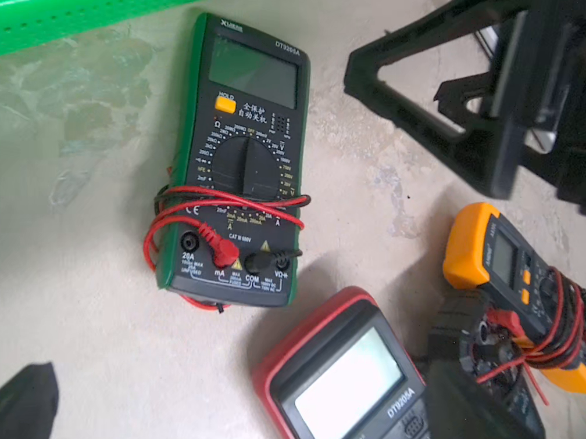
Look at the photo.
how much to nudge the hand left or right for the orange multimeter at (492, 263)
(a) 177 millimetres to the right
(b) 177 millimetres to the left
Answer: (a)
How much lateral travel brings the tool tip in line with the larger green multimeter at (240, 154)?
Answer: 2 millimetres to the left
Find the depth of the orange multimeter at (492, 263).
(a) 146 millimetres
(b) 527 millimetres
(c) 277 millimetres
Answer: (c)
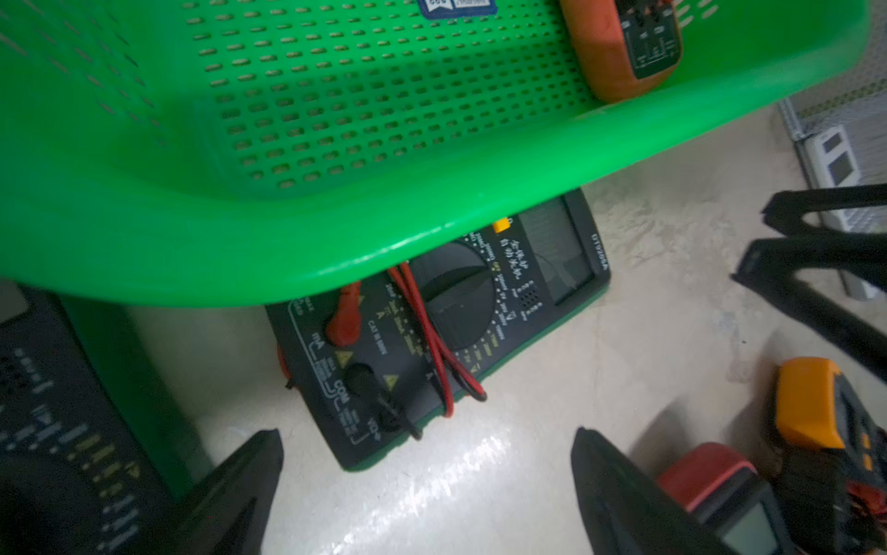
how much to nudge the hand left or right for the green basket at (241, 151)
(a) 78 millimetres to the left
(b) 78 millimetres to the right
Answer: (a)
How much lateral travel brings the tool tip in line with the orange multimeter at (623, 33)?
(a) 113 millimetres to the left
(b) 113 millimetres to the right
Answer: (b)
Find the depth of the orange multimeter at (623, 33).
(a) 179 millimetres
(b) 96 millimetres
Answer: (a)
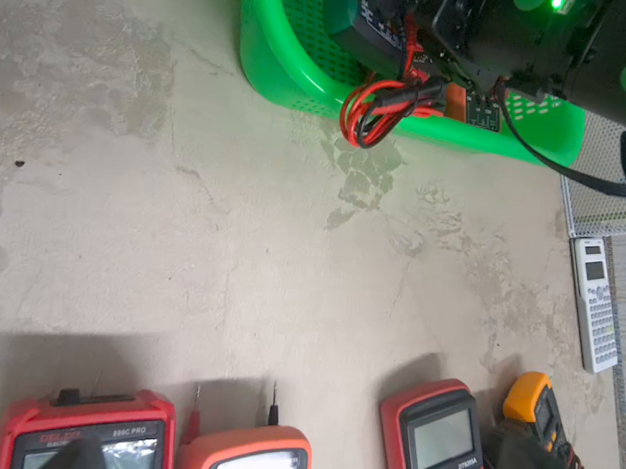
how much to nudge the hand left or right for the red meter at (126, 423)
(a) 87 millimetres to the right
(b) 87 millimetres to the left
Answer: (b)
Find the depth of the red meter at (126, 423).
(a) 204 millimetres
(b) 298 millimetres
(c) 630 millimetres
(d) 433 millimetres
Answer: (a)
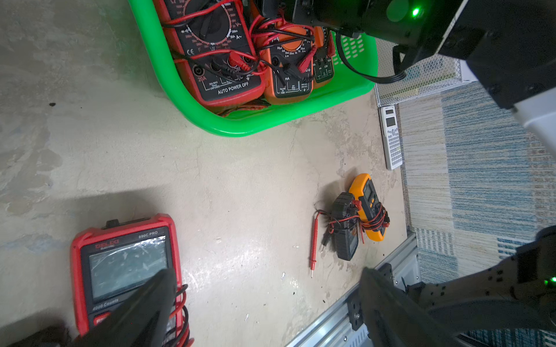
how much to nudge the hand left or right for the red-and-black multimeter at (120, 253)
(a) 131 millimetres to the right
(b) 131 millimetres to the left
Answer: (b)
Find the depth of the red-and-black multimeter at (120, 253).
(a) 79 millimetres
(b) 172 millimetres
Answer: (b)
